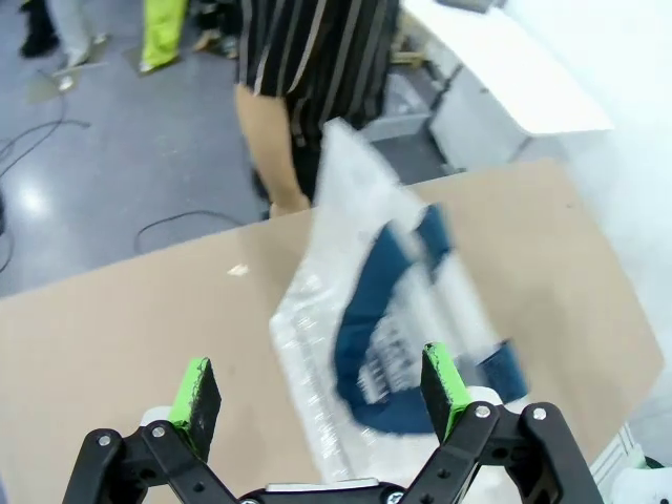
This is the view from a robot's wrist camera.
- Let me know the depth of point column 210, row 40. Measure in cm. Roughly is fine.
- Roughly 216 cm
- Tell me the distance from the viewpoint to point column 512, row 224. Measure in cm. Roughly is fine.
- Roughly 67 cm
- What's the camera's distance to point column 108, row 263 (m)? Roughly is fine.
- Roughly 1.38 m
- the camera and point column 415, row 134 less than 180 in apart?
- Yes
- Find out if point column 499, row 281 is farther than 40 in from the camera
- No
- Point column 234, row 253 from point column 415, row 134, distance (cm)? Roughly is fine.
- Roughly 181 cm
